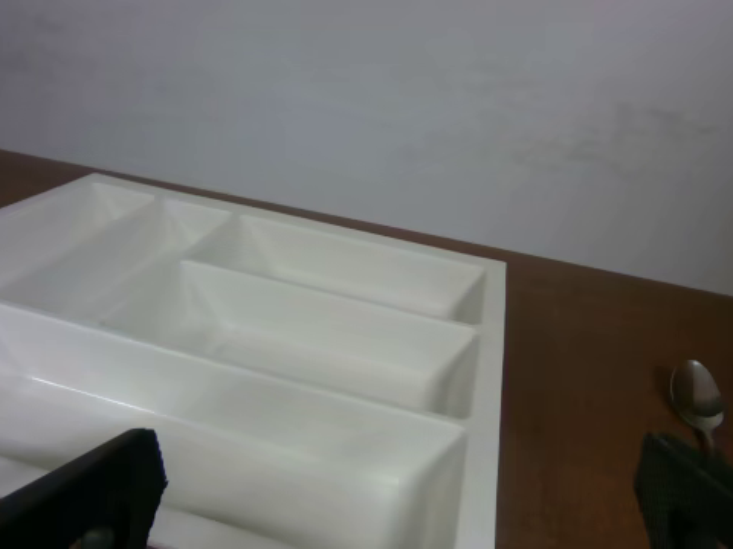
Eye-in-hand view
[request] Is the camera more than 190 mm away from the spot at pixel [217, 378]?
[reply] yes
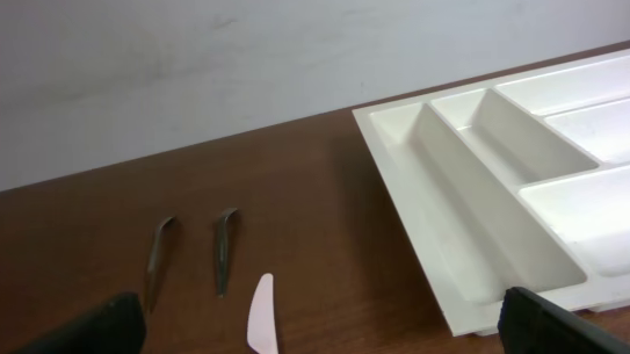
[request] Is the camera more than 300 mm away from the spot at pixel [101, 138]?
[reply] yes
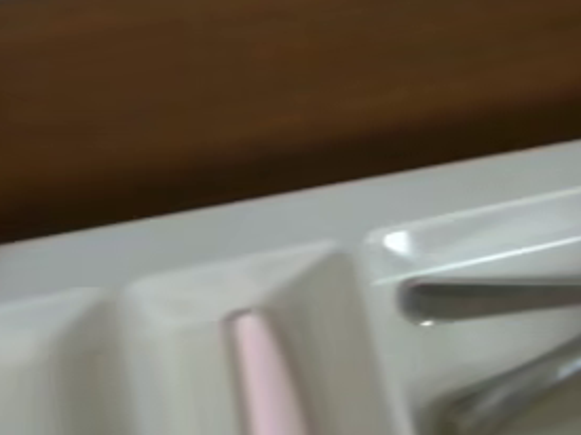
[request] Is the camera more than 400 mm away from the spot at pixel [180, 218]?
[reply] no
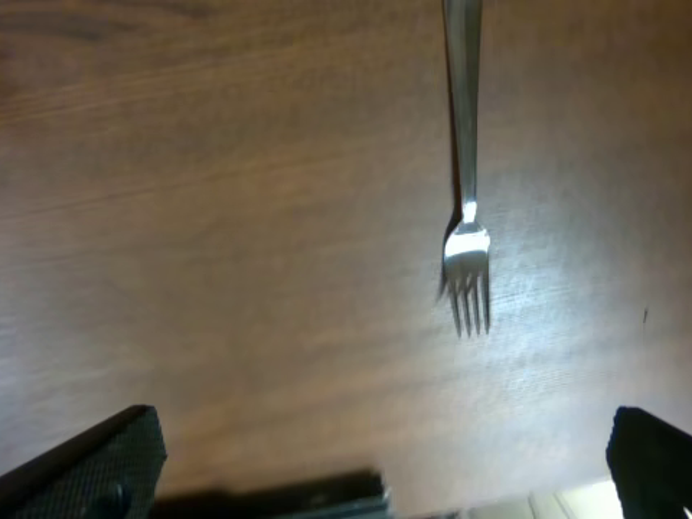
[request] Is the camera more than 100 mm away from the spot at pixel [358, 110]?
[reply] yes
